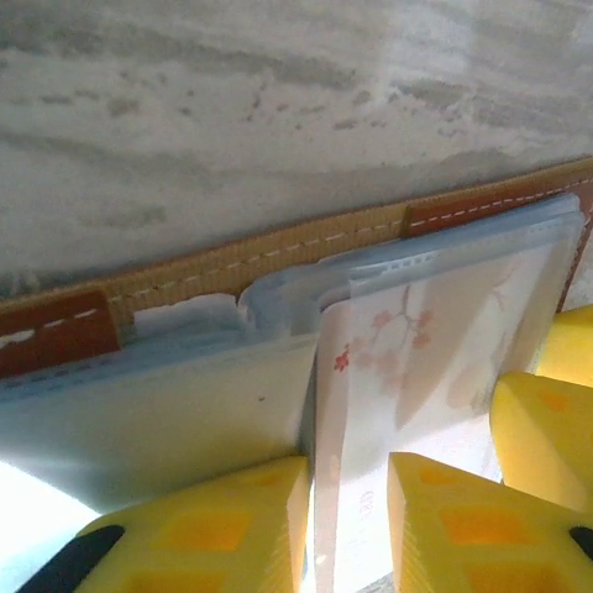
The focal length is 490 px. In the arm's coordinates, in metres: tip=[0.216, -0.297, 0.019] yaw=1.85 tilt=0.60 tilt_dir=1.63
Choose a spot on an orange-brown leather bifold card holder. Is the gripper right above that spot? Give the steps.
Orange-brown leather bifold card holder: at (1, 340)
Going straight down, the gripper lands at: (344, 479)
Error right in the image ≈ -0.040 m
Error up in the image ≈ 0.048 m
Image right, in the arm's axes = (cos(yaw), sin(yaw)) = (cos(1.85), sin(1.85)) = (-0.276, 0.961)
Image up, in the arm's axes = (-sin(yaw), cos(yaw)) = (-0.961, -0.276)
Move = error right · image right + error up · image up = -0.040 · (-0.276, 0.961) + 0.048 · (-0.961, -0.276) = (-0.035, -0.052) m
Target = tip + move = (0.216, -0.297) + (-0.035, -0.052) = (0.181, -0.349) m
Length of the move = √((-0.035)² + (-0.052)²) = 0.063 m
Lined up (within 0.02 m)? 0.063 ≥ 0.02, so no
